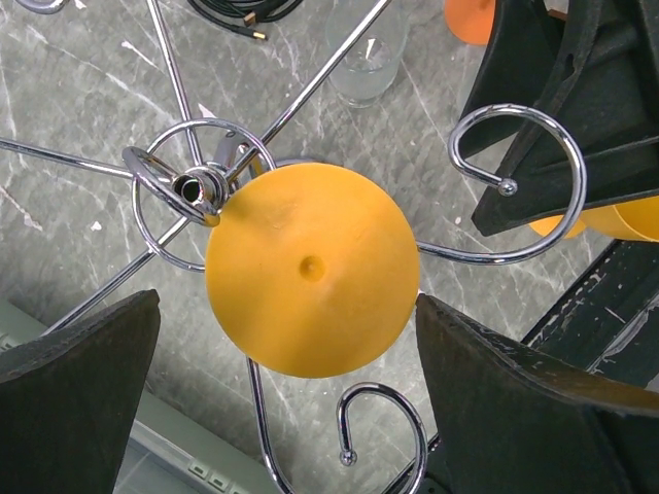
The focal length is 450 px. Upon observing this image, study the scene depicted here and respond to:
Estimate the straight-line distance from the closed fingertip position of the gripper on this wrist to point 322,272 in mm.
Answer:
17

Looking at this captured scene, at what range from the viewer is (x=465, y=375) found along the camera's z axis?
10.4 cm

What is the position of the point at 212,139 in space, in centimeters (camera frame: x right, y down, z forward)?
(-12.9, -11.9, 48.4)

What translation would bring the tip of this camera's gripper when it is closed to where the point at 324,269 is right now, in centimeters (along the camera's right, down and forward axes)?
(1.3, -1.1, 0.7)

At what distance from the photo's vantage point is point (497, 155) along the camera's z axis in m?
0.479

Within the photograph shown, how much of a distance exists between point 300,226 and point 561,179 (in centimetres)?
12.0

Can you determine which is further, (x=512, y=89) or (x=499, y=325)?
(x=499, y=325)

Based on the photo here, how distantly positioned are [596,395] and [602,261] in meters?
0.478

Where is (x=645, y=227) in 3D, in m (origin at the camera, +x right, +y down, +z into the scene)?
(0.246, -0.015, 0.359)

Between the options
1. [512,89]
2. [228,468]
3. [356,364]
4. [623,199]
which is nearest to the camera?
[356,364]

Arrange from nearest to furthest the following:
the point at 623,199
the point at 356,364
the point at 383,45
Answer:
1. the point at 356,364
2. the point at 623,199
3. the point at 383,45

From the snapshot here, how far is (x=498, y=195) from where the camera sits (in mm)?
204

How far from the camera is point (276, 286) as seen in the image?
15.6 centimetres

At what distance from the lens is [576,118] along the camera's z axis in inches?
7.12

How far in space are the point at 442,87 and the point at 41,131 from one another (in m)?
0.450

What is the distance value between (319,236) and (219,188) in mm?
39

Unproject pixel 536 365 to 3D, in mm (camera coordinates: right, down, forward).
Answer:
(41, 23, 89)

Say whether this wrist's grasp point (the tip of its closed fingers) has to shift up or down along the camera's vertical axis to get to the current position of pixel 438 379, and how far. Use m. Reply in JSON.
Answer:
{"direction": "down", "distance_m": 0.018}

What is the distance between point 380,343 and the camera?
0.154 meters

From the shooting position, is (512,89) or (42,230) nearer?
(512,89)

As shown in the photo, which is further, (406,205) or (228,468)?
(406,205)

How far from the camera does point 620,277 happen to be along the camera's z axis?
477mm

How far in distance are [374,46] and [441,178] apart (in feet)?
0.512

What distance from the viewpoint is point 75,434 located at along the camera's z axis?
92 mm

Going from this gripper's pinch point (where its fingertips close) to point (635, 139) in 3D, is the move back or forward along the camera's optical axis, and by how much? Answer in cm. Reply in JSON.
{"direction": "forward", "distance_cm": 3.0}

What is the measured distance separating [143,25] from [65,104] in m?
0.126

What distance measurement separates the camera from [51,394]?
83mm
